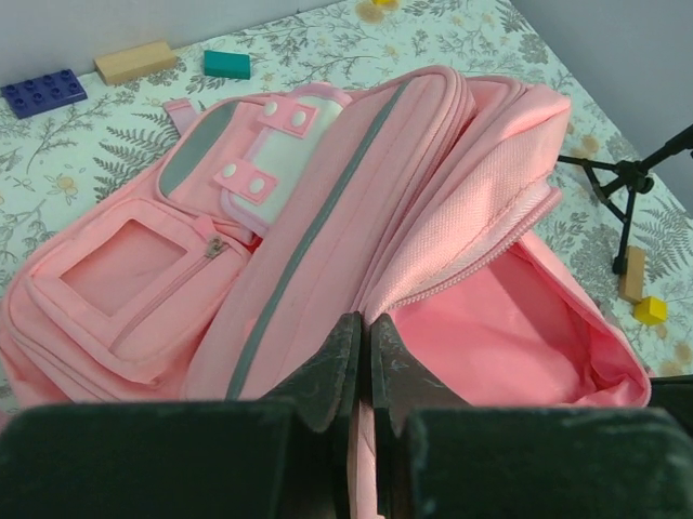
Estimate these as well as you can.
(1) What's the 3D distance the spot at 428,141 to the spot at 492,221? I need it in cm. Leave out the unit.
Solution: 4.0
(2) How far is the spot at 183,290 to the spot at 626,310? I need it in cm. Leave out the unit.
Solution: 51.3
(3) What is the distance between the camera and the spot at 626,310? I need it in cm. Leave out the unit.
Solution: 55.5
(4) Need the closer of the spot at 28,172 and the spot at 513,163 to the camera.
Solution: spot at 513,163
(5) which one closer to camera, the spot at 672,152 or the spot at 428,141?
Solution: spot at 428,141
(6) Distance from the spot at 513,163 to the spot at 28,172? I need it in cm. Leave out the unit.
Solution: 45.3
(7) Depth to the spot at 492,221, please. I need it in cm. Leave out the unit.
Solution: 14.9
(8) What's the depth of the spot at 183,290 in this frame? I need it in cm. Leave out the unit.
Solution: 34.8
